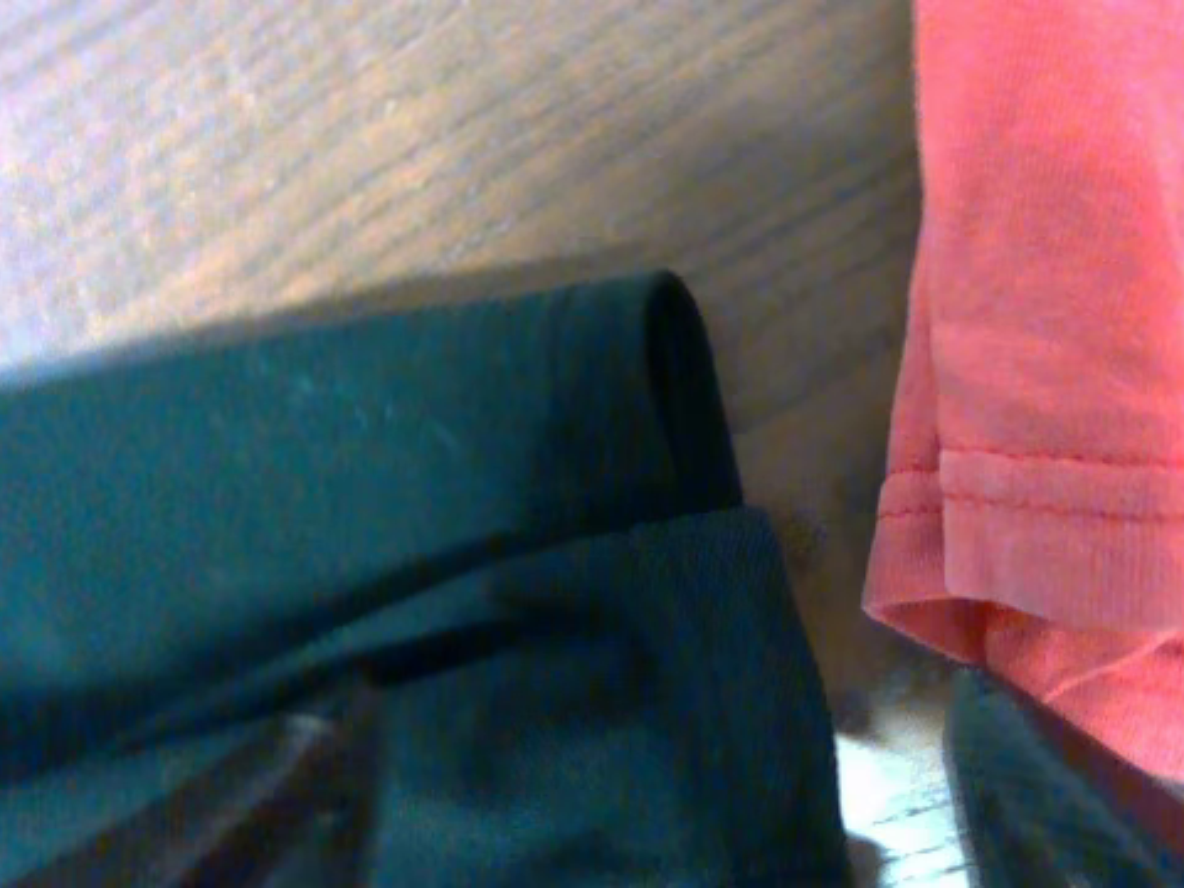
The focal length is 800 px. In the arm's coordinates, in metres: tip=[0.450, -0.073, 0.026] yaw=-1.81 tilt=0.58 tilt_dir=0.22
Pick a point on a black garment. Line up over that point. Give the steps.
Black garment: pixel (408, 501)
Spot straight below the gripper: (703, 691)
Offset right in the image ≈ -0.053 m
Offset up in the image ≈ 0.027 m
Image right, in the arm's axes = (cos(yaw), sin(yaw)) = (cos(-1.81), sin(-1.81)) = (-0.237, -0.972)
Image up, in the arm's axes = (-sin(yaw), cos(yaw)) = (0.972, -0.237)
Move = offset right * image right + offset up * image up = -0.053 * (-0.237, -0.972) + 0.027 * (0.972, -0.237) = (0.039, 0.045) m
Goal = tip + move = (0.450, -0.073) + (0.039, 0.045) = (0.489, -0.028) m
Length of the move = sqrt(0.039^2 + 0.045^2) = 0.060 m
Lined up before moving (within 0.02 m)? 0.060 >= 0.02, so no
